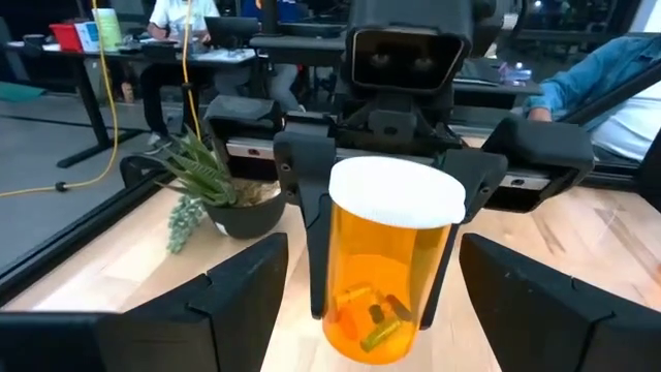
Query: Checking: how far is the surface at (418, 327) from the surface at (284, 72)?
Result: Approximately 204.0 centimetres
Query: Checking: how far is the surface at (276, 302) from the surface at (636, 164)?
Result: Approximately 68.2 centimetres
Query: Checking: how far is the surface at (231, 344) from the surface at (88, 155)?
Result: Approximately 288.8 centimetres
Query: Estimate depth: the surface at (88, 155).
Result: Approximately 236.4 centimetres
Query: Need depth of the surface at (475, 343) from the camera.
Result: Approximately 28.0 centimetres
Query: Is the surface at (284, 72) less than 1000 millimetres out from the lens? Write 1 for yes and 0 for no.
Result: 0
